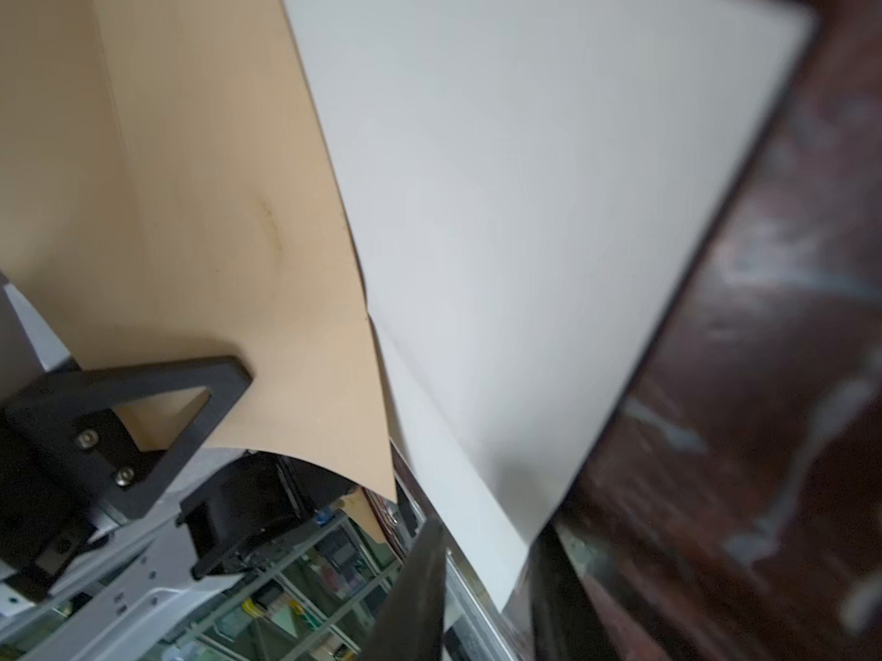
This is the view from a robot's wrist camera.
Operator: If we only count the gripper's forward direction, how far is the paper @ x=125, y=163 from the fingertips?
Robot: 3.6 in.
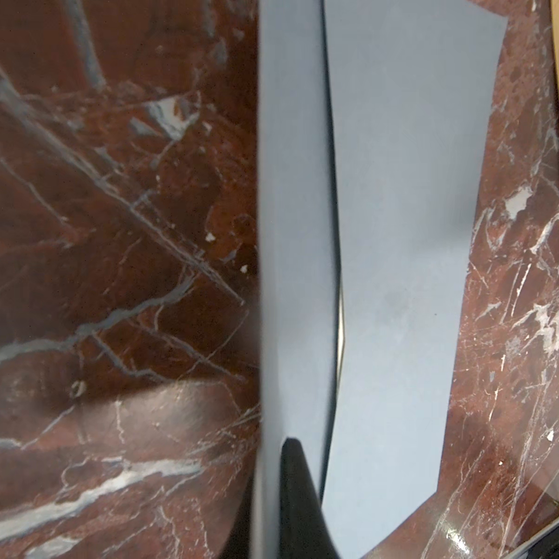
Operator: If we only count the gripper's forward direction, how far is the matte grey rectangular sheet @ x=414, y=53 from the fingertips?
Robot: 2.8 in.
